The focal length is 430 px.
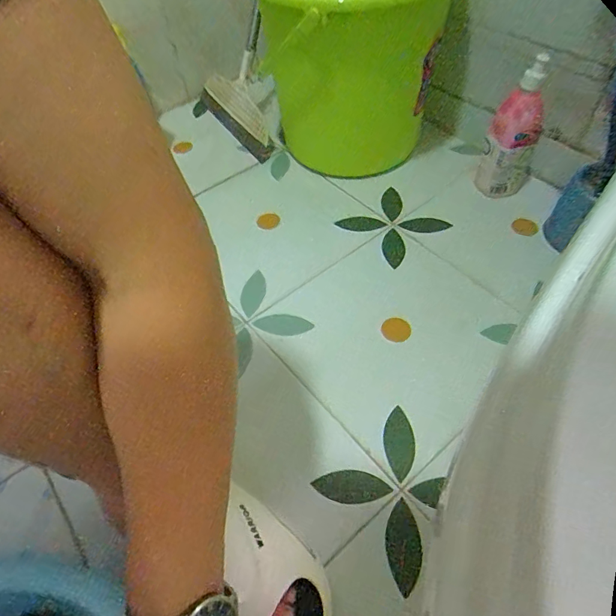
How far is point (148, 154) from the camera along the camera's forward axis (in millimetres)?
191

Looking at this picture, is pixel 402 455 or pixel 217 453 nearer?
pixel 217 453

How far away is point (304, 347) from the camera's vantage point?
59.8 centimetres

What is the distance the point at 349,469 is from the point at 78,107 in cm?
43.9

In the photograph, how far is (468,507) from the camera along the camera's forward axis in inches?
17.78

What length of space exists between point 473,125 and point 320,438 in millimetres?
623

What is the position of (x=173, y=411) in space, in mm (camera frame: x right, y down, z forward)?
(-79, 61, 255)

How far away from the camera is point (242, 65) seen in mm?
889

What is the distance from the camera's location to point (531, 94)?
615 mm

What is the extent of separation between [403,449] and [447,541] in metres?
0.101

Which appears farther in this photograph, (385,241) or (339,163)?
(339,163)

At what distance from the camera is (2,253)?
0.600 ft

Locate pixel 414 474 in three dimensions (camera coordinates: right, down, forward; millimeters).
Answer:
(119, 187, 484)

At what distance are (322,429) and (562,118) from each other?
561 mm

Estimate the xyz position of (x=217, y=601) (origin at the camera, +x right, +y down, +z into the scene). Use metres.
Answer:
(-0.057, 0.183, 0.269)

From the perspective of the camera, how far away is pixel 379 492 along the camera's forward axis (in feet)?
1.559

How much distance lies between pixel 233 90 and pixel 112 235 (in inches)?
32.43

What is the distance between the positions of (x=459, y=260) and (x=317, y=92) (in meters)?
0.401

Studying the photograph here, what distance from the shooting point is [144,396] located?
0.246 meters

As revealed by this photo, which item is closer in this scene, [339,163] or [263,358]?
[263,358]

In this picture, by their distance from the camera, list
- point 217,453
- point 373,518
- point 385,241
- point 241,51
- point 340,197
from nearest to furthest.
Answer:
point 217,453 < point 373,518 < point 385,241 < point 340,197 < point 241,51

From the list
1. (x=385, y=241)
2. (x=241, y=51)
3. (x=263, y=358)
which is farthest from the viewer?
(x=241, y=51)

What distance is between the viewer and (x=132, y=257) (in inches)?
7.99
